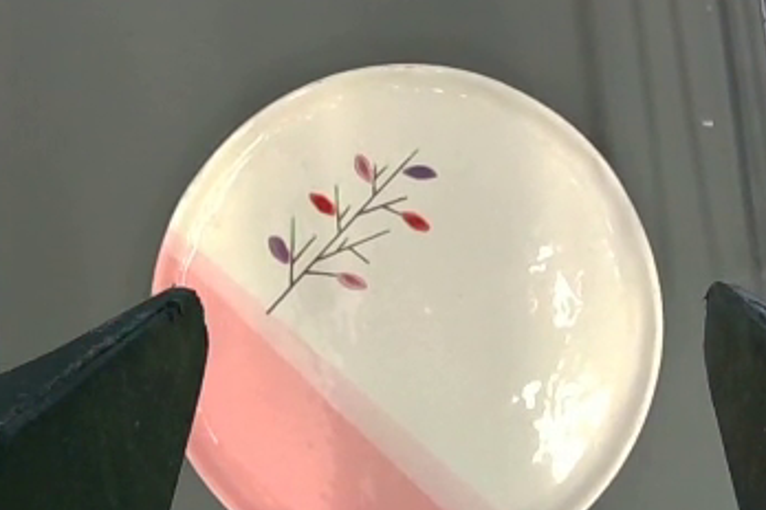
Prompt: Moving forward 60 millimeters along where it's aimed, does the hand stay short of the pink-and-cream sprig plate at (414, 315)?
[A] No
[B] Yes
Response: B

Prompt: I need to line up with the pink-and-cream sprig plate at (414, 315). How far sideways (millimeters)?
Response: 14 millimeters left

